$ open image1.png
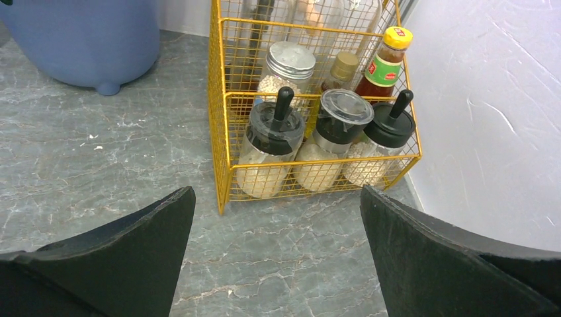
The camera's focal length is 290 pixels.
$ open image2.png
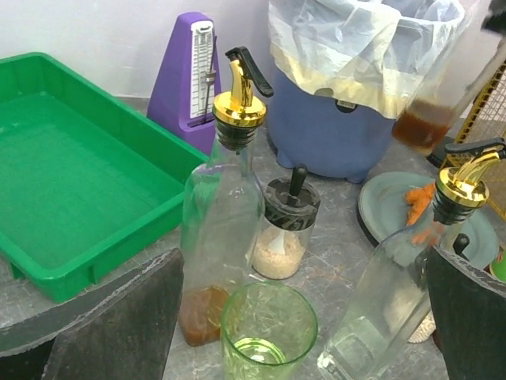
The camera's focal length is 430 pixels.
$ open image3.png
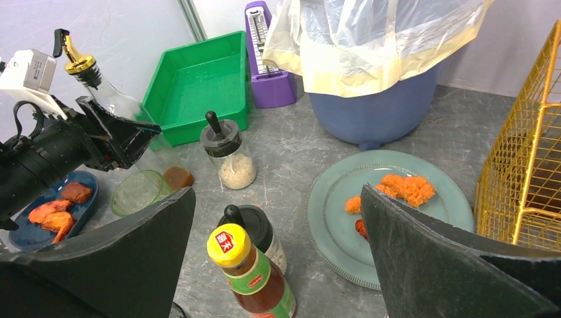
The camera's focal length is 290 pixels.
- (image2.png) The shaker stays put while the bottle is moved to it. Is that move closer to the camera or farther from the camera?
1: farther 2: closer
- 1: farther
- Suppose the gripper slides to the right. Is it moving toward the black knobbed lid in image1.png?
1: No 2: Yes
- 2: Yes
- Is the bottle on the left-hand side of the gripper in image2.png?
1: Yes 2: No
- 1: Yes
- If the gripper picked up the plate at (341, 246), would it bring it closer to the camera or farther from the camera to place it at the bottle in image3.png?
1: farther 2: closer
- 2: closer
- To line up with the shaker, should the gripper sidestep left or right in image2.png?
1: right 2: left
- 2: left
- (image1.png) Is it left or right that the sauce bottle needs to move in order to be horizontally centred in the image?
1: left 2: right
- 1: left
